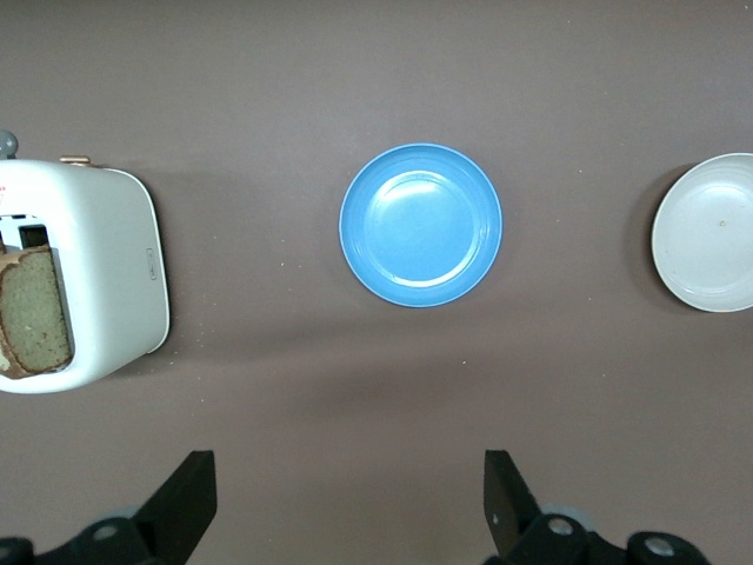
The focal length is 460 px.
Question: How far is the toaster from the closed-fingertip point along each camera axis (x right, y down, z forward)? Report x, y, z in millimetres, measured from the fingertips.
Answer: [-267, -135, 271]

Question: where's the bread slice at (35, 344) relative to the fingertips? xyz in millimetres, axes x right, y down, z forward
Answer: [-288, -13, 227]

